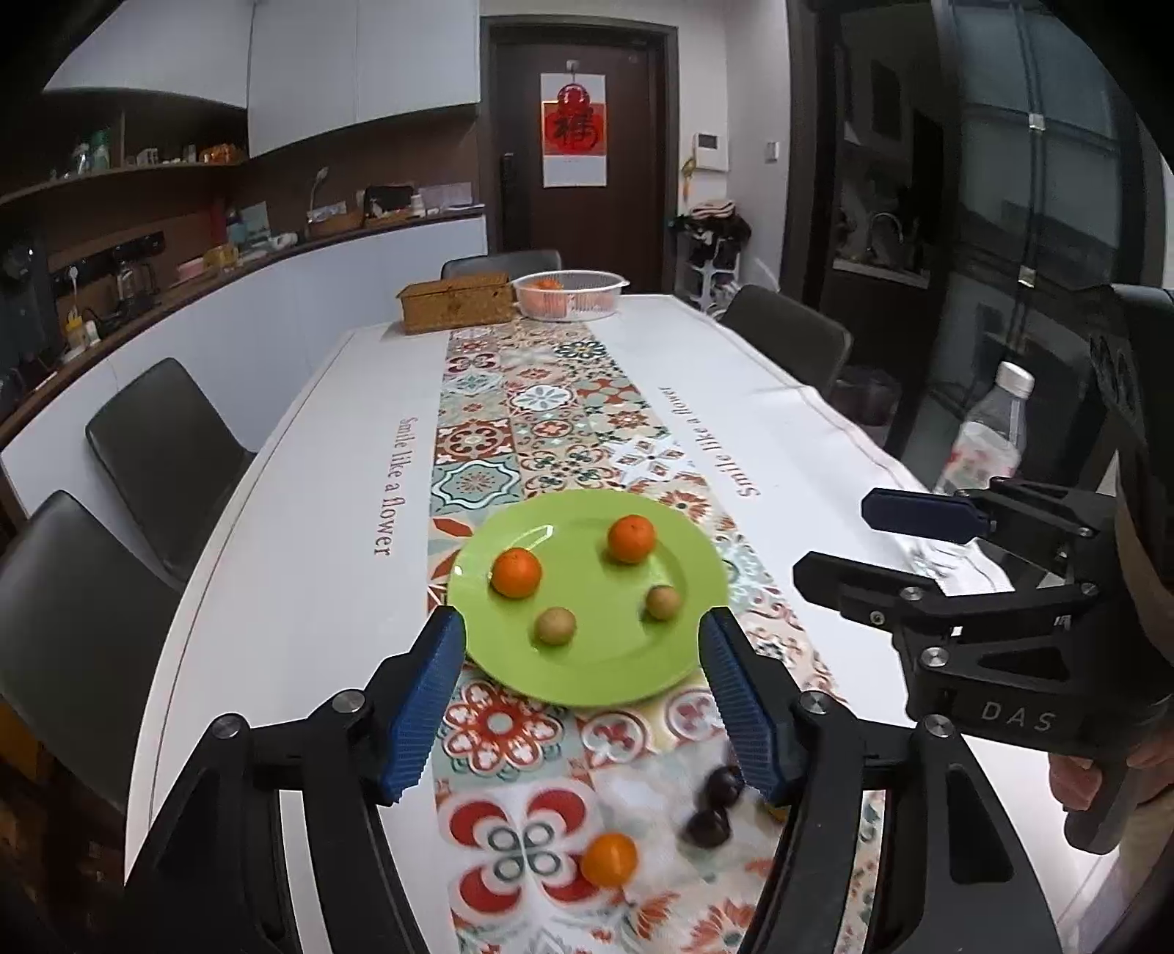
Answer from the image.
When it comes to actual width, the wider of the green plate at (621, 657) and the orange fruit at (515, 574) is the green plate.
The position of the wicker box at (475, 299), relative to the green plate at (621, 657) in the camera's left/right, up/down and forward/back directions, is 263 millimeters to the left, 550 millimeters up and 604 millimeters forward.
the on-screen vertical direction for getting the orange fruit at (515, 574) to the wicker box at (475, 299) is up
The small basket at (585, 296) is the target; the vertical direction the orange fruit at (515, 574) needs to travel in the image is up.
